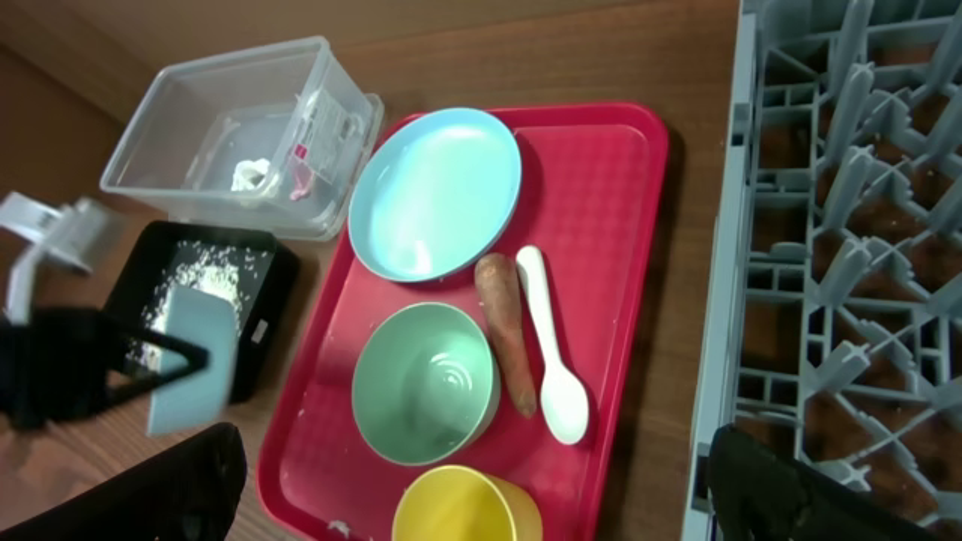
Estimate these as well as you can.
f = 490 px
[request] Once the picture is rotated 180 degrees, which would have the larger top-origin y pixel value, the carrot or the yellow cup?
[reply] the carrot
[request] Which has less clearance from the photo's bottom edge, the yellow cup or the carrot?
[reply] the yellow cup
